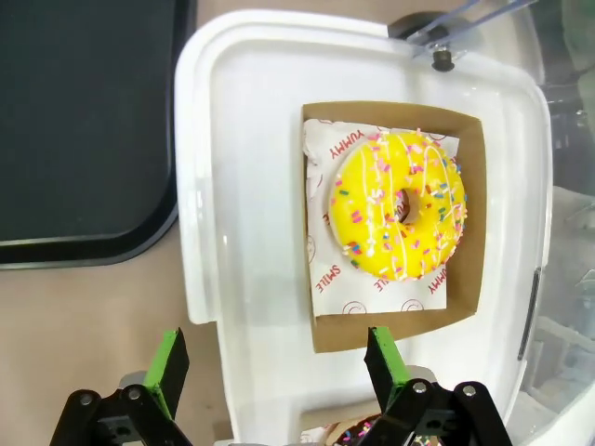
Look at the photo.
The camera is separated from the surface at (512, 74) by 22.1 cm.
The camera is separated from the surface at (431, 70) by 21.2 cm.
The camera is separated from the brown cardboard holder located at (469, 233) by 21.8 cm.
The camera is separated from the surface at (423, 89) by 22.0 cm.
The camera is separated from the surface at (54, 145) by 16.8 cm.
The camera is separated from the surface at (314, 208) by 19.9 cm.
